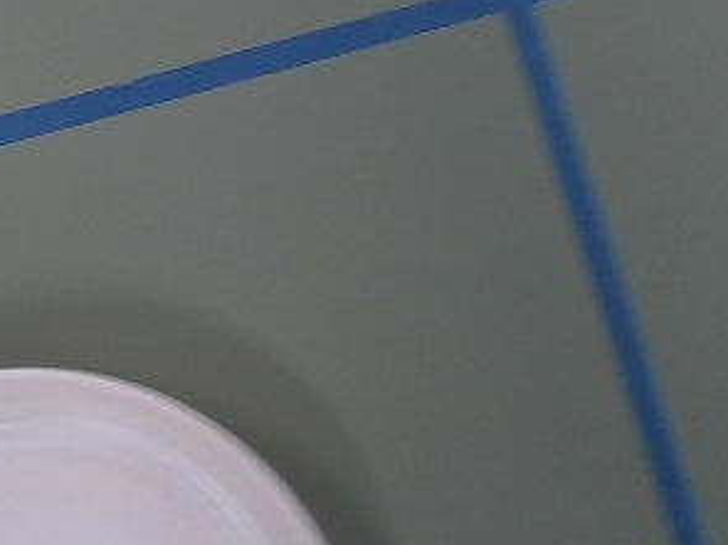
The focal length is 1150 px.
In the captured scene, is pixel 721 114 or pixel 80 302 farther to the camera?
pixel 721 114

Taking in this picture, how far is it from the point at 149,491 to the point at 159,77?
0.446 ft

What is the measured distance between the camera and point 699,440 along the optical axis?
40.3 cm

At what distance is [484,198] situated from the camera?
390 millimetres

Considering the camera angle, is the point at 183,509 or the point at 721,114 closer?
the point at 183,509

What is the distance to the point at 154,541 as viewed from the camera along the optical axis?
37.2cm

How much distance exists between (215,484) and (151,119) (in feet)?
0.40

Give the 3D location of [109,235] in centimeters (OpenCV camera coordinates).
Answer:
(-8.4, -1.2, 37.4)

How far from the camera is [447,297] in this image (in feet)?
1.28

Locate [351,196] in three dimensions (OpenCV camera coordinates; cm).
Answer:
(-0.4, -2.5, 38.4)

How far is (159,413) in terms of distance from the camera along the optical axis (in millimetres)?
360

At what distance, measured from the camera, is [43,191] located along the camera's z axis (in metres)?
0.37

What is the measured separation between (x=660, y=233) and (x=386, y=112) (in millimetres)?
99

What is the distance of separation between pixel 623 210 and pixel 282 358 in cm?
12.3

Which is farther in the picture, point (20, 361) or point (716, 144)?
point (716, 144)

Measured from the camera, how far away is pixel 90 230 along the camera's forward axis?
14.68 inches

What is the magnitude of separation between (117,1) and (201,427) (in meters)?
0.14

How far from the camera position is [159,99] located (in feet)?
1.23

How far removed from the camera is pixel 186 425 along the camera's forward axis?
0.36m

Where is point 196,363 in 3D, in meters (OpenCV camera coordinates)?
(-0.055, 0.030, 0.379)

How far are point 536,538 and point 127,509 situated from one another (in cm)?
13.5
